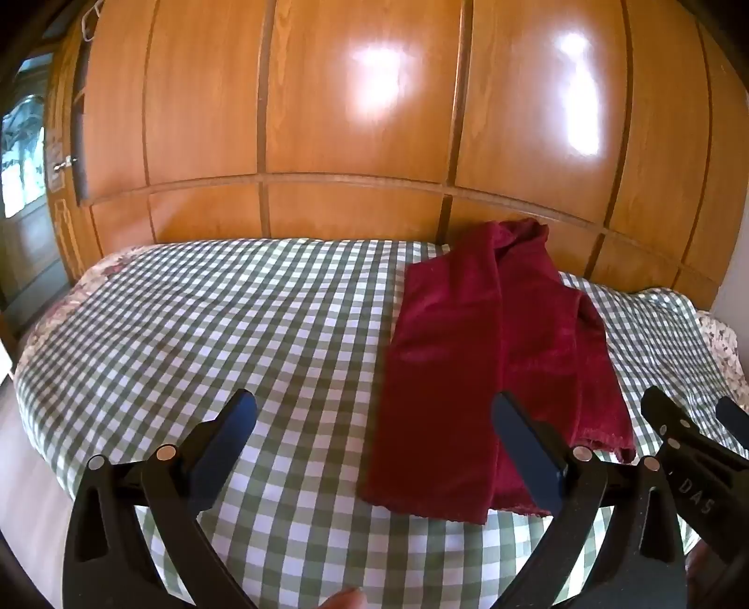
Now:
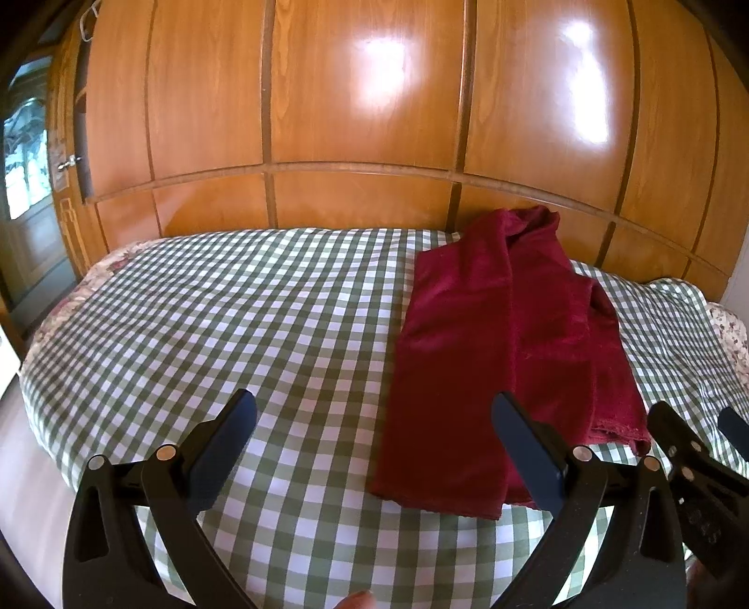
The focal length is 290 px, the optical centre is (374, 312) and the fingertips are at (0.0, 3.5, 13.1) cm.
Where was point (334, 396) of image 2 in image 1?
[325, 405]
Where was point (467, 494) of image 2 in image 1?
[455, 501]
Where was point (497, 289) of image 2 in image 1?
[486, 302]
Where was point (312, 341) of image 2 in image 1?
[304, 351]
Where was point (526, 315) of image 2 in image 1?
[513, 328]
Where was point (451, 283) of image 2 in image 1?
[441, 296]
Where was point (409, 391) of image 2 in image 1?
[399, 401]
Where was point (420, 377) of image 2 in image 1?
[408, 388]
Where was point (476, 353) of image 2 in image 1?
[463, 366]
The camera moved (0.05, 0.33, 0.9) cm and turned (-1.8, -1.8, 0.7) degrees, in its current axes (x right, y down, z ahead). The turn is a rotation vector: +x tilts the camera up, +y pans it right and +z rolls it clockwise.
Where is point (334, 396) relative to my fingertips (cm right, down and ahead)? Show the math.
Same point in image 1: (325, 405)
Lens distortion: small
Corrected for the turn = (325, 405) rotated by (1.8, 1.8, -0.7) degrees = (336, 395)
Disparity in x = 336 - 334 = 2 px, too small to triangulate
Estimated depth ≈ 26.5 cm
Right of the camera ≈ -3.8 cm
Down from the camera ≈ 7.9 cm
Offset = (right, down, depth) - fingertips = (-3.8, 7.9, 26.5) - (0.0, 3.5, 13.1) = (-3.8, 4.4, 13.4) cm
Between the fingers? no
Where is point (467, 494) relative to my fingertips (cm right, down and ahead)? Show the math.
Same point in image 1: (455, 501)
Lens distortion: too large to triangulate
Estimated depth ≈ 16.4 cm
Right of the camera ≈ 6.5 cm
Down from the camera ≈ 12.6 cm
Offset = (right, down, depth) - fingertips = (6.5, 12.6, 16.4) - (0.0, 3.5, 13.1) = (6.5, 9.1, 3.3) cm
Between the fingers? no
